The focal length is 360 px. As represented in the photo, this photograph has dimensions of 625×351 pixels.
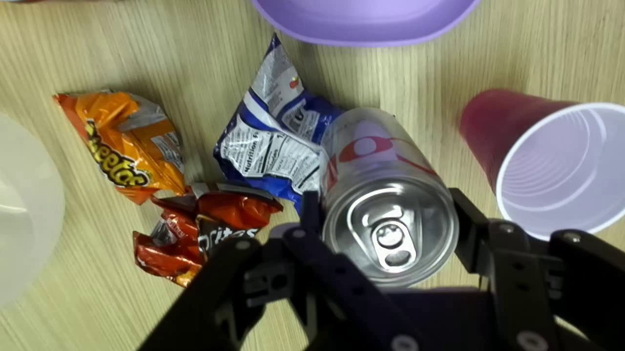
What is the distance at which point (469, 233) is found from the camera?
0.448 ft

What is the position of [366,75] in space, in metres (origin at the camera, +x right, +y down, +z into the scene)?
(0.044, -0.083, 0.309)

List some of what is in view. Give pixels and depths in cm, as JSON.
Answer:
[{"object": "blue snack bag", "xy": [273, 146], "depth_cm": 28.2}, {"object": "can", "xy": [390, 244], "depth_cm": 14.9}]

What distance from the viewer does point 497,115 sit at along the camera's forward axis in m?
0.259

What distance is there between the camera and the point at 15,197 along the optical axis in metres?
0.366

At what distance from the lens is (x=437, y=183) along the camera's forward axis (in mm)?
142

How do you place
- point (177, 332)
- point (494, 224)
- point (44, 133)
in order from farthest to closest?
point (44, 133)
point (494, 224)
point (177, 332)

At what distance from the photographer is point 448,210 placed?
0.142 meters

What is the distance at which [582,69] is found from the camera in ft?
0.999

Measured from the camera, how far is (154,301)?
16.71 inches

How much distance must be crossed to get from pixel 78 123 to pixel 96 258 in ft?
0.579

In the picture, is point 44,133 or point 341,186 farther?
point 44,133

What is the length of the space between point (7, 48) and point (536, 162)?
45.0 cm

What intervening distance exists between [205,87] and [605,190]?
0.315 m

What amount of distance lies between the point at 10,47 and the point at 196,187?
194mm

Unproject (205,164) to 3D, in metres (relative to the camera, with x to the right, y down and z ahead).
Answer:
(-0.107, -0.007, 0.347)

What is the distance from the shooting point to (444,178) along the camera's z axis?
0.350 metres

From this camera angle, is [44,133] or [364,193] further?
[44,133]
